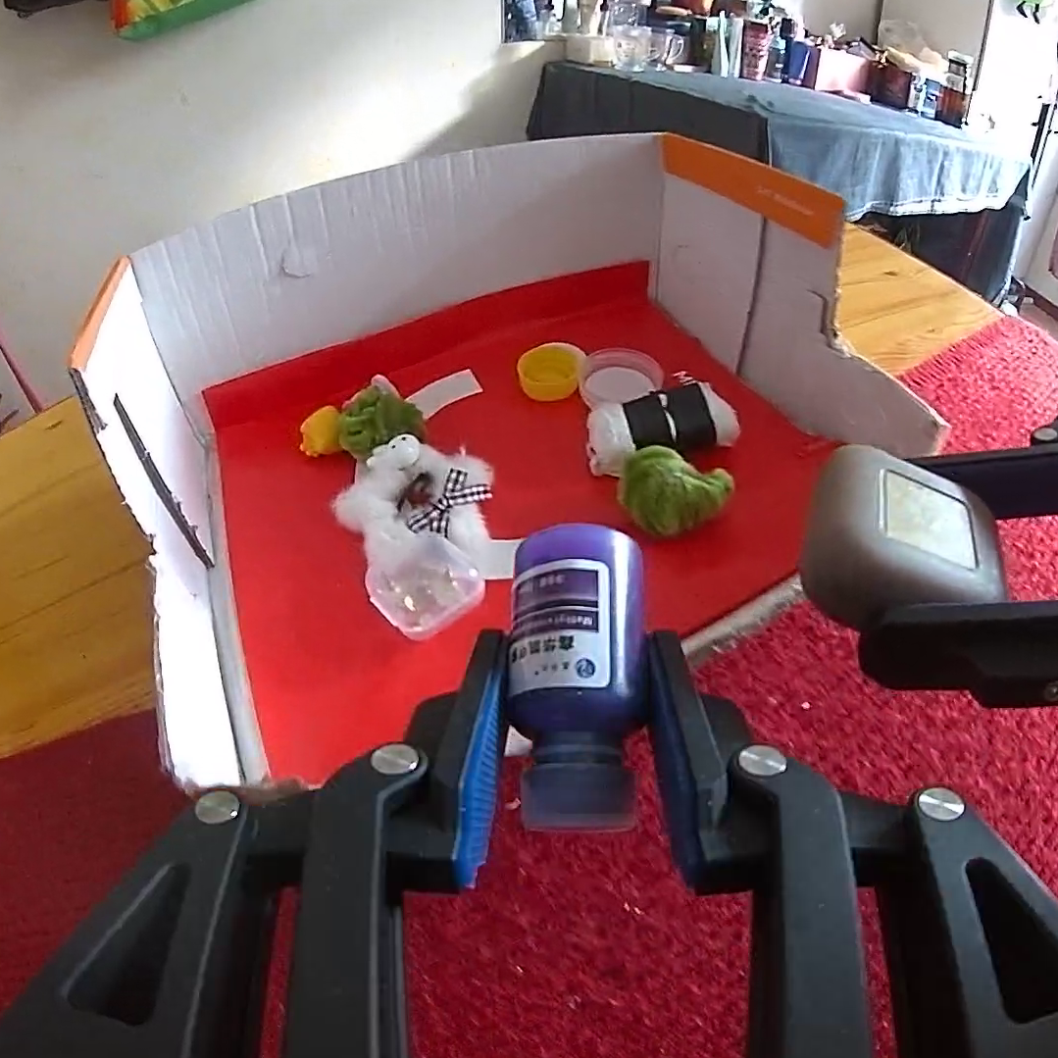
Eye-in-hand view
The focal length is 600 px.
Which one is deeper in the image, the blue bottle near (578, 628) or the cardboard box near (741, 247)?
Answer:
I'd go with the cardboard box.
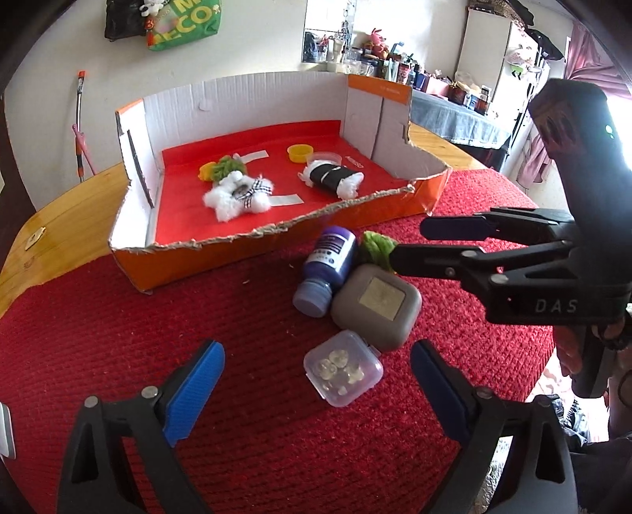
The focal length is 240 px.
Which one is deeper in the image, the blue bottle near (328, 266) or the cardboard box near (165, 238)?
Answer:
I'd go with the cardboard box.
